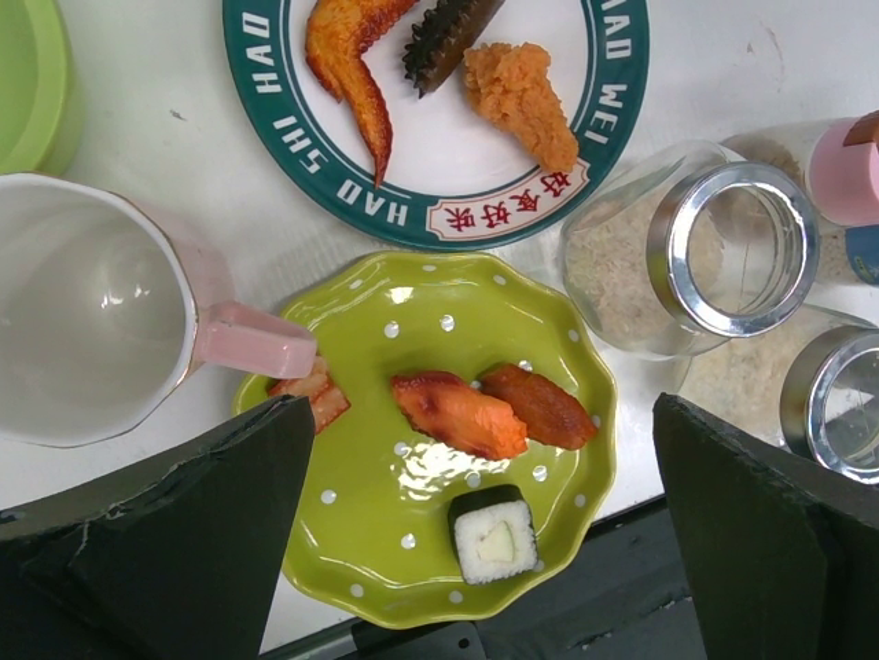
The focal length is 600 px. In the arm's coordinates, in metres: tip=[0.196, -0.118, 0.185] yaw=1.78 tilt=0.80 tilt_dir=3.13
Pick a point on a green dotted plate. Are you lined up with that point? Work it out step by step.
Green dotted plate: pixel (415, 312)
Spot straight below the gripper: (414, 341)
Offset right in the picture ≈ 0.001 m
Offset up in the picture ≈ 0.014 m
Picture right, in the arm's axes = (cos(yaw), sin(yaw)) = (cos(1.78), sin(1.78)) = (-0.208, 0.978)
Picture up, in the arm's axes = (-sin(yaw), cos(yaw)) = (-0.978, -0.208)
Move = offset right × picture right + offset up × picture up = 0.001 × (-0.208, 0.978) + 0.014 × (-0.978, -0.208) = (-0.014, -0.002) m
New position = tip + move = (0.196, -0.118) + (-0.014, -0.002) = (0.182, -0.120) m
Distance to move = √((-0.014)² + (-0.002)²) = 0.014 m
Lined up (within 0.02 m)? 0.014 < 0.02, so yes
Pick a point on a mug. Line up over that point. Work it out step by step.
Mug: pixel (67, 308)
Spot straight below the gripper: (414, 341)
Offset right in the picture ≈ -0.149 m
Offset up in the picture ≈ 0.018 m
Picture right, in the arm's axes = (cos(yaw), sin(yaw)) = (cos(1.78), sin(1.78)) = (-0.208, 0.978)
Picture up, in the arm's axes = (-sin(yaw), cos(yaw)) = (-0.978, -0.208)
Move = offset right × picture right + offset up × picture up = -0.149 × (-0.208, 0.978) + 0.018 × (-0.978, -0.208) = (0.013, -0.149) m
New position = tip + move = (0.196, -0.118) + (0.013, -0.149) = (0.209, -0.267) m
Distance to move = √(0.013² + (-0.149)²) = 0.150 m
Lined up to begin with (within 0.02 m)? 0.150 ≥ 0.02, so no
